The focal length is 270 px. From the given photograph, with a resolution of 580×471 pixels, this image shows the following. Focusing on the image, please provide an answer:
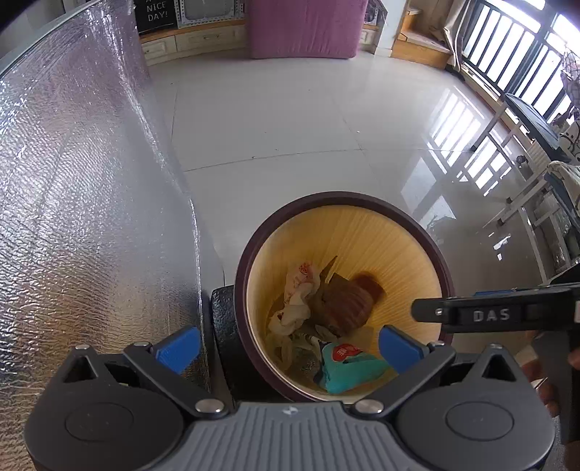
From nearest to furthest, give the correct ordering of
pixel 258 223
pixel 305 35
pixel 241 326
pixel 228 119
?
pixel 241 326
pixel 258 223
pixel 228 119
pixel 305 35

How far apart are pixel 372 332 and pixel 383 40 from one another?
2.135 m

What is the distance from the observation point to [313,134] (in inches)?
41.96

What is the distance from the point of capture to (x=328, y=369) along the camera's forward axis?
295mm

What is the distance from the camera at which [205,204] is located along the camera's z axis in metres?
0.890

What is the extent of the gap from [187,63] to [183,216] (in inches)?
62.72

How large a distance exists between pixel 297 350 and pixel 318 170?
2.505 feet

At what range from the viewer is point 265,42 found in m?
1.204

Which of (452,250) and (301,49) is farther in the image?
(301,49)

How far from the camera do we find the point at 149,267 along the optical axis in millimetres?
257

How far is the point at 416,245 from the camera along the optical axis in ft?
1.015

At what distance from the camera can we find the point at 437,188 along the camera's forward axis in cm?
102.0

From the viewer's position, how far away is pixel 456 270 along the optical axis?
87.7 cm

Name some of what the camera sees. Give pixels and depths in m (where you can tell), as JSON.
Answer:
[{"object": "pink sofa", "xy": [305, 29]}, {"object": "teal wrapper", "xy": [347, 366], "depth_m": 0.275}]

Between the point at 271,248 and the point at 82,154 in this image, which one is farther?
the point at 271,248

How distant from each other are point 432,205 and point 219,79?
4.167ft

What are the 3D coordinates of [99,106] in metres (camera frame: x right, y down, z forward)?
(-0.165, -0.136, 0.161)

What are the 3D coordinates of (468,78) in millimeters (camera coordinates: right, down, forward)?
(1579, -1644, 1560)
